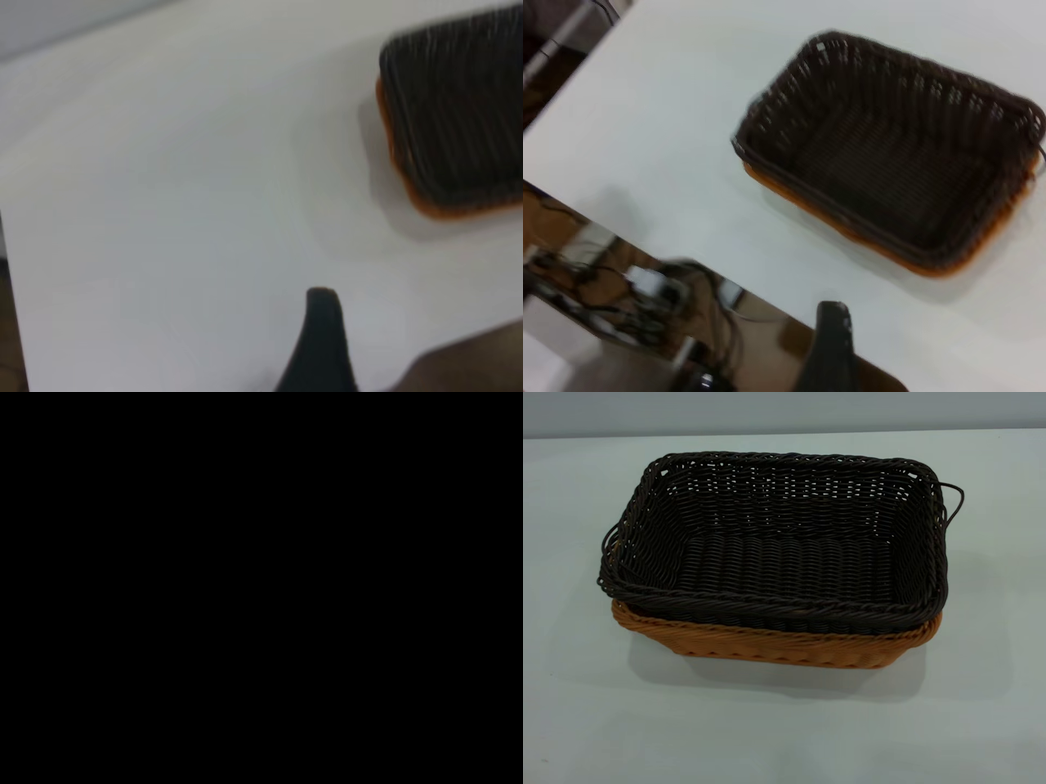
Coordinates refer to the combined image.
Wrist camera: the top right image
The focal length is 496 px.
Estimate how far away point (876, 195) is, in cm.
64.6
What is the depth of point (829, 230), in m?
0.66
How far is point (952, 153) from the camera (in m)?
0.63
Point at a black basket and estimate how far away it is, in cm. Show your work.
Pixel: (891, 155)
Edges: (778, 77), (1010, 205)
Apparent span = √((1010 - 778)² + (205 - 77)²) = 265 px
Physical span ≈ 32.1 cm
Distance from the camera = focal length × physical span / apparent span = 496 × 32.1 / 265 = 60.1 cm
